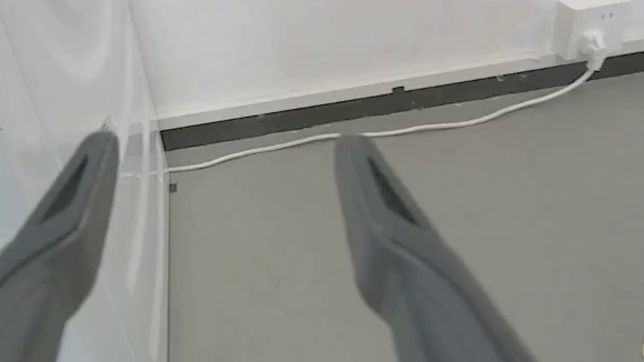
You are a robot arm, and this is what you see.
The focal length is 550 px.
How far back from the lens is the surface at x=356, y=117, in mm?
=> Estimated at 919 millimeters.
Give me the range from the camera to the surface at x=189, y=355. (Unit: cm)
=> About 62.1 centimeters.
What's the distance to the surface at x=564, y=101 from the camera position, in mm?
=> 949 millimeters or so.
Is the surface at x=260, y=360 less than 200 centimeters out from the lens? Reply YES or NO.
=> YES
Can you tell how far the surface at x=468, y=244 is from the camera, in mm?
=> Roughly 734 millimeters.
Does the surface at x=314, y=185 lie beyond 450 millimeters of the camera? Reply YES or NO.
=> YES
